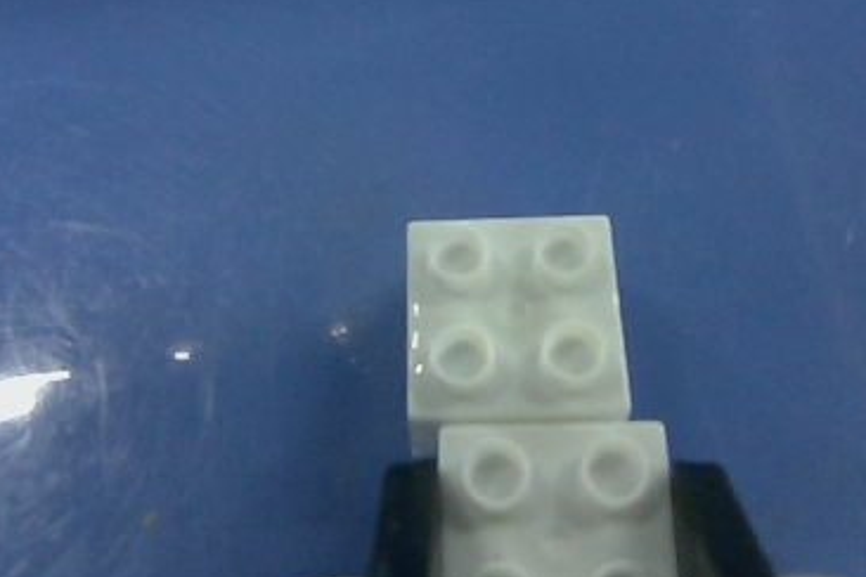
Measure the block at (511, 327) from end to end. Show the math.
True size ≈ 3.1 cm
Opposite edges: (408, 340), (617, 315)
Size in pixels = √((617 − 408)² + (340 − 315)²) = 210 px
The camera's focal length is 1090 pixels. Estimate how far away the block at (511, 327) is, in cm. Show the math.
Distance = focal length × true size ÷ size in pixels = 1090 × 3.1 ÷ 210 = 16.1 cm
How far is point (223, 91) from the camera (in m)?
0.208
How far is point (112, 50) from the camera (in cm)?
21.3
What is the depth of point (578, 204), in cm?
19.6
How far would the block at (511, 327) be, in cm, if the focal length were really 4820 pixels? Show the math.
Distance = focal length × true size ÷ size in pixels = 4820 × 3.1 ÷ 210 = 71.2 cm
